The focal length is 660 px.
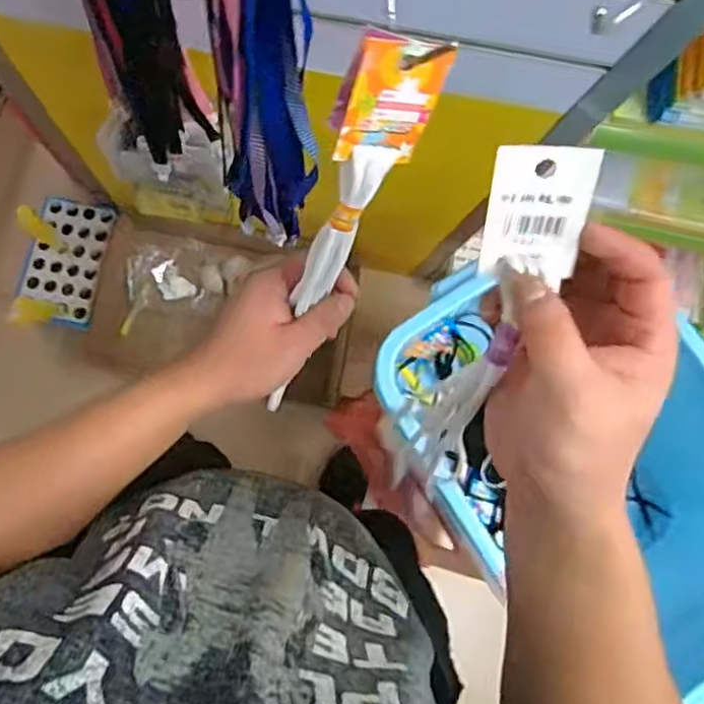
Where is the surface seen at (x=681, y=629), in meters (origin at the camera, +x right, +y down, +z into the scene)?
(0.424, 0.351, 0.992)

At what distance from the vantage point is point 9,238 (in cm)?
148.3

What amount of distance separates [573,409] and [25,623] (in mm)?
234

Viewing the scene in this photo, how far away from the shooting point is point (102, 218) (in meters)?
1.283

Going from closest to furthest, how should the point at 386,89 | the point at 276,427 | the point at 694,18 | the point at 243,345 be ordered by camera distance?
the point at 386,89
the point at 243,345
the point at 694,18
the point at 276,427

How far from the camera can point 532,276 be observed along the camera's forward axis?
296 mm

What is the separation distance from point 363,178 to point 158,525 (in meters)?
0.225

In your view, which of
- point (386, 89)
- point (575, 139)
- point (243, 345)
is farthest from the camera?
point (575, 139)

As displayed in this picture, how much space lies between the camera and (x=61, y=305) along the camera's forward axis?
1261 millimetres

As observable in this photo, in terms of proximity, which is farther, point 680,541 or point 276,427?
point 276,427

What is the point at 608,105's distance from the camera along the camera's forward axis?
2.099ft

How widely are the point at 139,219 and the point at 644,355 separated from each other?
1187mm

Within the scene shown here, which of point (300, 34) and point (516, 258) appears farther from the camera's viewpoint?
point (300, 34)

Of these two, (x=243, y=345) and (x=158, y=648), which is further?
(x=243, y=345)

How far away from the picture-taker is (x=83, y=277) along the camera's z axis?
1273 mm

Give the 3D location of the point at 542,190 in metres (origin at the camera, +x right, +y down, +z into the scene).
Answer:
(0.077, -0.068, 0.274)

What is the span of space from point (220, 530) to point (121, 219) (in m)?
1.020

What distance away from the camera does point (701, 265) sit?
140.6 centimetres

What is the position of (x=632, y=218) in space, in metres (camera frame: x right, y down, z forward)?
(0.406, -0.202, 0.999)

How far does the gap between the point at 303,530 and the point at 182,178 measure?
0.438 m

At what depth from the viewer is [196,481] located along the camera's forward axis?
46.6 cm

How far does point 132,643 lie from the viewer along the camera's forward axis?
284 millimetres

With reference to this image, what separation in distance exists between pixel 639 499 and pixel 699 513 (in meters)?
0.087
